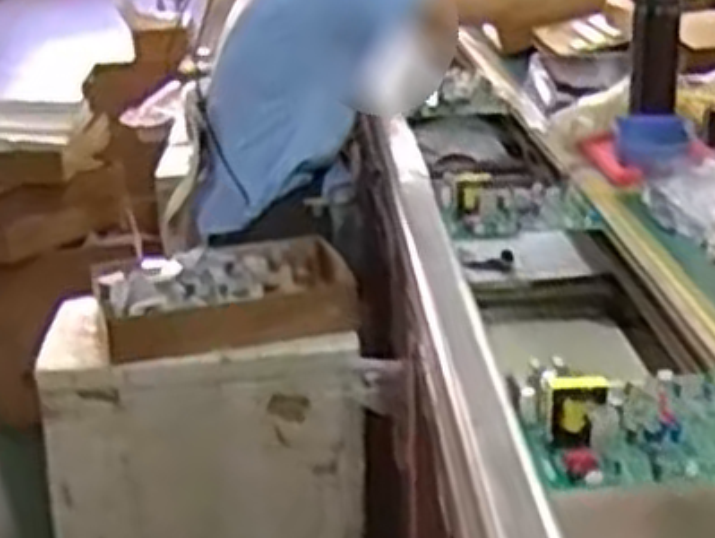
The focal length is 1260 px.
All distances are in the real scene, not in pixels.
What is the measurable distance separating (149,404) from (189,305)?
14.8cm

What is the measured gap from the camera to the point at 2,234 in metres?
2.559

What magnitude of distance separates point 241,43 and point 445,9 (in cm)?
35.1

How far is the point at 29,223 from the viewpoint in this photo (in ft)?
8.355

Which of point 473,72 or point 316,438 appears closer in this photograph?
point 316,438

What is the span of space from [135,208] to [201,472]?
125.0 cm

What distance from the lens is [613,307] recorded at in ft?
4.529

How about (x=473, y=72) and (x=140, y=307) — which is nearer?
(x=140, y=307)

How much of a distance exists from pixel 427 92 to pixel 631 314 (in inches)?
38.54

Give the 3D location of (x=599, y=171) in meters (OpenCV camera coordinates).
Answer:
(0.305, -0.123, 1.580)

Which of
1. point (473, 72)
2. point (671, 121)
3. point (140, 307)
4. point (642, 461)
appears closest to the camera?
point (642, 461)

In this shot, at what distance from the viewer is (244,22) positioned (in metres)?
2.132

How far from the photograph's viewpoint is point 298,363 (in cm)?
176.3

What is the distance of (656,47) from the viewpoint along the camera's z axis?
1.590 meters

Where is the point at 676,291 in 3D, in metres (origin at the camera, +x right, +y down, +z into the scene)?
(0.314, 0.022, 1.228)

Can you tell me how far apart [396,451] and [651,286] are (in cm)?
54.4

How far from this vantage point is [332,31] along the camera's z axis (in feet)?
6.993

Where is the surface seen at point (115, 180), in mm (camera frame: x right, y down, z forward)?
(-505, -185, 2686)

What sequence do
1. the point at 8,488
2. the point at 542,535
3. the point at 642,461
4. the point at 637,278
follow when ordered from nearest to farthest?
the point at 542,535
the point at 642,461
the point at 637,278
the point at 8,488

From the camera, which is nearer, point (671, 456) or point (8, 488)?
point (671, 456)

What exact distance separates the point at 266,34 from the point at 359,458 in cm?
74.8

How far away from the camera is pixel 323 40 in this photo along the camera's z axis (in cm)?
212.7

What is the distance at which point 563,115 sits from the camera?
5.683 ft
